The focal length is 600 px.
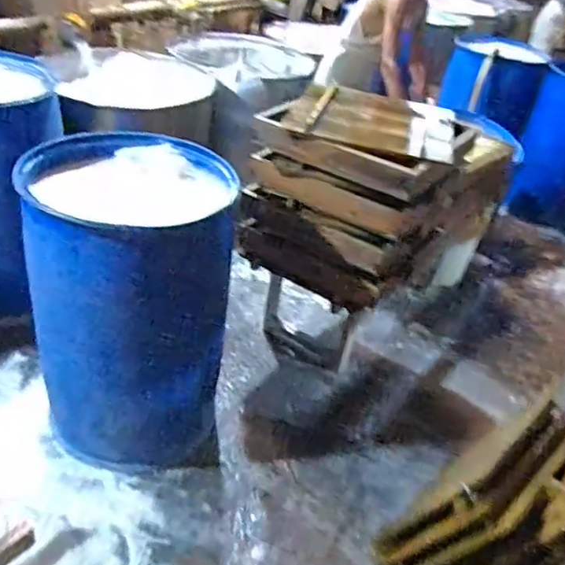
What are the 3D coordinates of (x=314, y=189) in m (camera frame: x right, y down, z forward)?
(0.101, -0.297, 1.911)

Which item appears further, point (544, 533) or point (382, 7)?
point (382, 7)

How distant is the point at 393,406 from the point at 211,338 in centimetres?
84.1

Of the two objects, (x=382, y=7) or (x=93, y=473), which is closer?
(x=93, y=473)

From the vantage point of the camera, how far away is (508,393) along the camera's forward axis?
248.0cm

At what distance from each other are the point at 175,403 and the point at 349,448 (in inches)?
28.73

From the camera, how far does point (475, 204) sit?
108.84 inches

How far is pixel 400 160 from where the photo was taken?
68.34 inches

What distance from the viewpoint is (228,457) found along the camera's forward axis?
77.49 inches

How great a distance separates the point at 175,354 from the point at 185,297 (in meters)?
0.190

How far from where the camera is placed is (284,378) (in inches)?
88.09

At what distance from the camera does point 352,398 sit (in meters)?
2.322

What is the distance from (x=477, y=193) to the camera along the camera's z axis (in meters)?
2.672

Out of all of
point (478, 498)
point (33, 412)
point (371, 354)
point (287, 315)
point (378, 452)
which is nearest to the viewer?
point (478, 498)

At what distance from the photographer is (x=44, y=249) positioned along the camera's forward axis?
5.138 ft

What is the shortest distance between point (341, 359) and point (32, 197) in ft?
4.301

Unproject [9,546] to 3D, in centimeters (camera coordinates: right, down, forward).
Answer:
(-54.9, 53.0, 116.8)

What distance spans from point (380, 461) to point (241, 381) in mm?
575

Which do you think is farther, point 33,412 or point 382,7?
point 382,7

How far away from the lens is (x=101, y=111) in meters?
2.295

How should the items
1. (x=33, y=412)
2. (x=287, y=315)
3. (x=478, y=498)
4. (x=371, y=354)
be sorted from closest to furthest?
(x=478, y=498), (x=33, y=412), (x=371, y=354), (x=287, y=315)

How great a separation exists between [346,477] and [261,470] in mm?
281

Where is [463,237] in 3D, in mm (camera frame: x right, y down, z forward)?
(847, -211, 2812)
